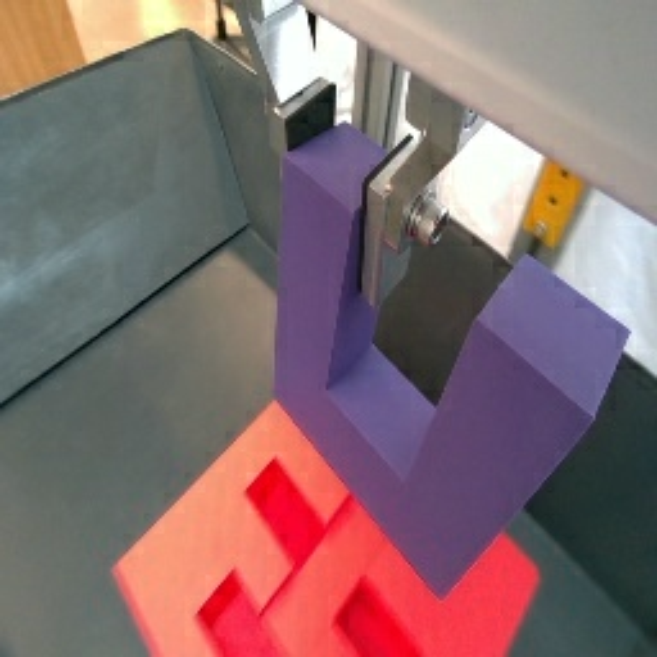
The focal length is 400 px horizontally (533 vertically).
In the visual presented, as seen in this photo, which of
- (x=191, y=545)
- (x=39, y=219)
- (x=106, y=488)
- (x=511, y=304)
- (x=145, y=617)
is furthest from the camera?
(x=39, y=219)

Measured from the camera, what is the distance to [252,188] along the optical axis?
21.18 inches

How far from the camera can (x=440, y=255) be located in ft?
1.244

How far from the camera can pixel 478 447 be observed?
116mm

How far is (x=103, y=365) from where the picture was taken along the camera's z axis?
1.466 ft

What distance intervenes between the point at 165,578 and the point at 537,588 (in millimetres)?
314

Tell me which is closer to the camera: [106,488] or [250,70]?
[106,488]

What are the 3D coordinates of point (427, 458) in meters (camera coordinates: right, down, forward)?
(0.036, 0.033, 0.134)

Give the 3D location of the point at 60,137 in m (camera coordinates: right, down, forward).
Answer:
(-0.297, -0.163, 0.451)

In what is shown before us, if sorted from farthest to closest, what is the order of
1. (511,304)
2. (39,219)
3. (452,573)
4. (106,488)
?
(39,219) > (106,488) > (452,573) > (511,304)

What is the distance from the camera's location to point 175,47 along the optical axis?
520 mm

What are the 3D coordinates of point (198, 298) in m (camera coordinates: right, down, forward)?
(-0.153, -0.027, 0.499)

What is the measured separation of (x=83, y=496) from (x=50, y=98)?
33.2 centimetres

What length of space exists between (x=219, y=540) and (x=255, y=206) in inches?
13.43

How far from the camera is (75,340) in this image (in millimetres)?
450

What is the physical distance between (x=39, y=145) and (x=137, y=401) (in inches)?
9.53

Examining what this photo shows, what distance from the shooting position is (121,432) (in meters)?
0.409

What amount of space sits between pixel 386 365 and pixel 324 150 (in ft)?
0.257

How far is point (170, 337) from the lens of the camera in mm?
470

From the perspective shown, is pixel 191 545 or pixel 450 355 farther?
pixel 450 355

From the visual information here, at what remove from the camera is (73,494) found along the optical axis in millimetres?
377

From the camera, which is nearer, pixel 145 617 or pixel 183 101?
pixel 145 617

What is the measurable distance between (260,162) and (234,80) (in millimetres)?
82
